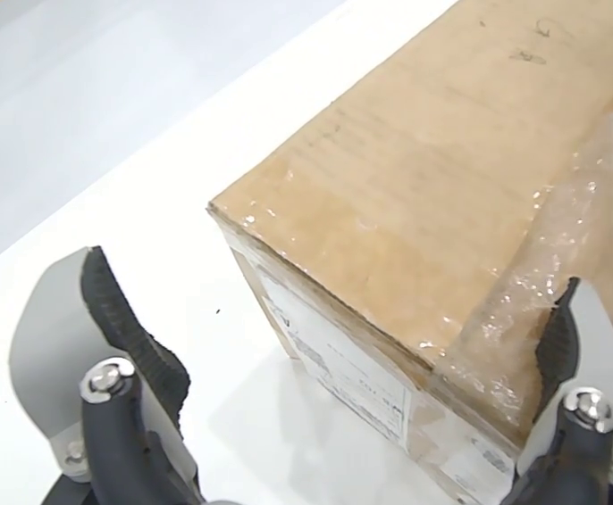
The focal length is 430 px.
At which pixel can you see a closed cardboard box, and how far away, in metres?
(428, 156), 0.152 metres

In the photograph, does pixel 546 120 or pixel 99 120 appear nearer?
pixel 546 120

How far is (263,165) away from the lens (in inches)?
6.24

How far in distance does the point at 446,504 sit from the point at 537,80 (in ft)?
0.718

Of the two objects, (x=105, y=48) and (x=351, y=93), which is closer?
(x=351, y=93)

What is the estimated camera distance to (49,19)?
6.274 feet

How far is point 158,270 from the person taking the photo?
13.38 inches

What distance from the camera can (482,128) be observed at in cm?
15.7

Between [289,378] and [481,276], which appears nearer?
[481,276]

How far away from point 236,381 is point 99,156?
1.314 metres

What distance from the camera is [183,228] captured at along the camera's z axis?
359mm

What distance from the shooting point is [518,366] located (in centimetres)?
10.8

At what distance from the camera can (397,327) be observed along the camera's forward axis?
0.119m

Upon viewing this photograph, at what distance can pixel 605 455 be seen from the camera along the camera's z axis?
6.9cm

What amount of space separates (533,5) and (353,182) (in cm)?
14.0

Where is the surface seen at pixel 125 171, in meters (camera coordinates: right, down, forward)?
(-0.165, -0.074, 0.404)

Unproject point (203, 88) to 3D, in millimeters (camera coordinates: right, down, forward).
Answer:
(-350, -557, 1489)

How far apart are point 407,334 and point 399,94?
0.103m
